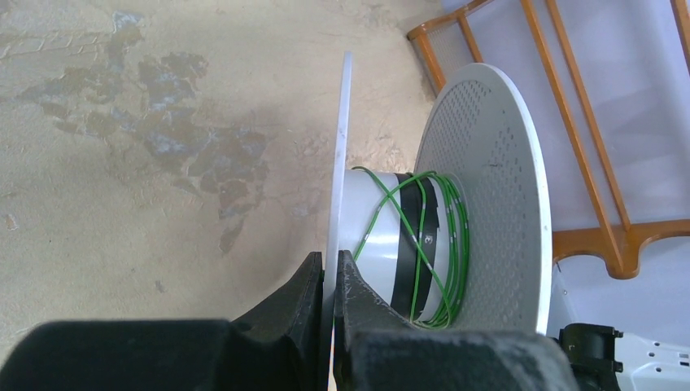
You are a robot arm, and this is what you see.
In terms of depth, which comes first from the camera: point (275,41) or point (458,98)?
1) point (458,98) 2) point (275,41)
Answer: 1)
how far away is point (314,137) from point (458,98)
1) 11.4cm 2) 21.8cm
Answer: 2)
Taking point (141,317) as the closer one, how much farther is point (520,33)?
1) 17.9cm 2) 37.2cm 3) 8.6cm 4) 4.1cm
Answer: 2)
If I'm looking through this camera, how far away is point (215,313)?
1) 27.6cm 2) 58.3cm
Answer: 1)
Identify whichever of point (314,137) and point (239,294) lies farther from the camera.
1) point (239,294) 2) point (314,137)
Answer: 2)
